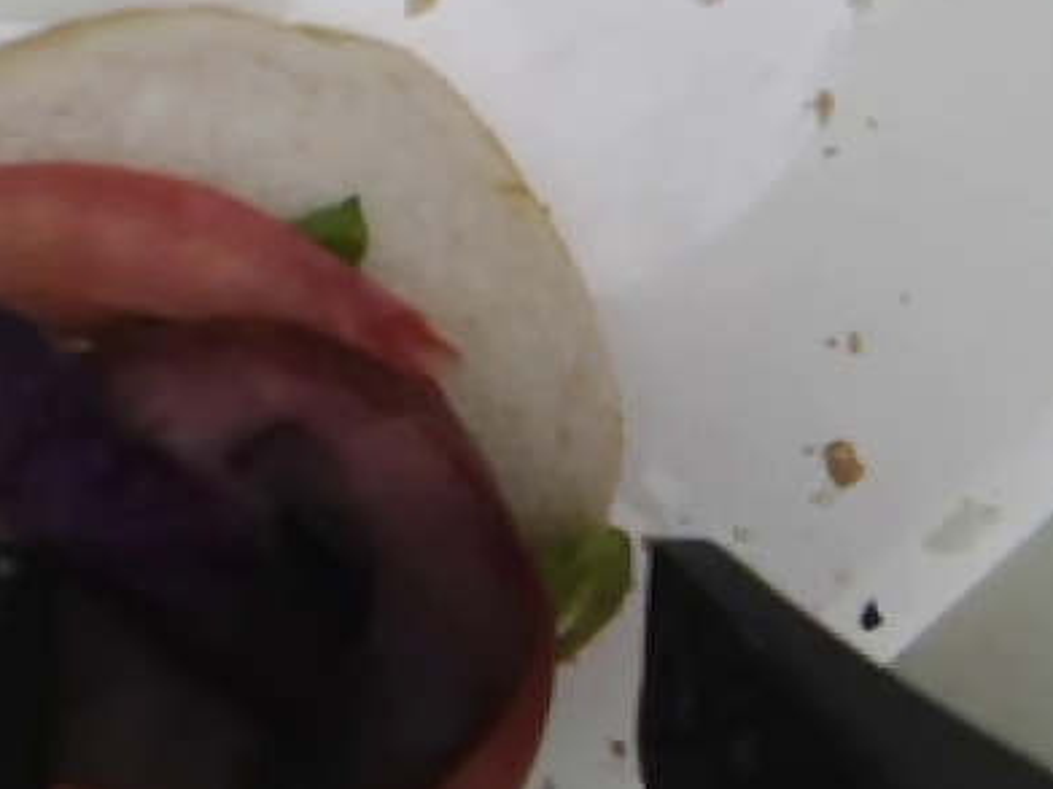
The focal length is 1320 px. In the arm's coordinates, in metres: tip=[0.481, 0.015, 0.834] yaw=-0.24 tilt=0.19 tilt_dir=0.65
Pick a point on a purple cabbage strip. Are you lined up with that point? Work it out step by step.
Purple cabbage strip: at (84, 488)
Spot straight below the gripper: (352, 633)
Gap right in the picture ≈ -0.023 m
Gap up in the picture ≈ 0.015 m
Picture right, in the arm's axes = (cos(yaw), sin(yaw)) = (cos(-0.24), sin(-0.24)) = (0.971, -0.238)
Picture up, in the arm's axes = (-sin(yaw), cos(yaw)) = (0.238, 0.971)
Move = gap right * picture right + gap up * picture up = -0.023 * (0.971, -0.238) + 0.015 * (0.238, 0.971) = (-0.019, 0.020) m
Target = tip + move = (0.481, 0.015) + (-0.019, 0.020) = (0.462, 0.035) m
Length of the move = sqrt((-0.019)^2 + 0.020^2) = 0.028 m
Lined up (within 0.02 m)? 0.028 >= 0.02, so no
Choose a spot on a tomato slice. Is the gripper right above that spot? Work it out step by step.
Tomato slice: at (57, 262)
Spot straight below the gripper: (352, 633)
Gap right in the picture ≈ -0.027 m
Gap up in the picture ≈ 0.033 m
Picture right, in the arm's axes = (cos(yaw), sin(yaw)) = (cos(-0.24), sin(-0.24)) = (0.971, -0.238)
Picture up, in the arm's axes = (-sin(yaw), cos(yaw)) = (0.238, 0.971)
Move = gap right * picture right + gap up * picture up = -0.027 * (0.971, -0.238) + 0.033 * (0.238, 0.971) = (-0.018, 0.038) m
Target = tip + move = (0.481, 0.015) + (-0.018, 0.038) = (0.463, 0.053) m
Length of the move = sqrt((-0.018)^2 + 0.038^2) = 0.042 m
Lined up (within 0.02 m)? 0.042 >= 0.02, so no
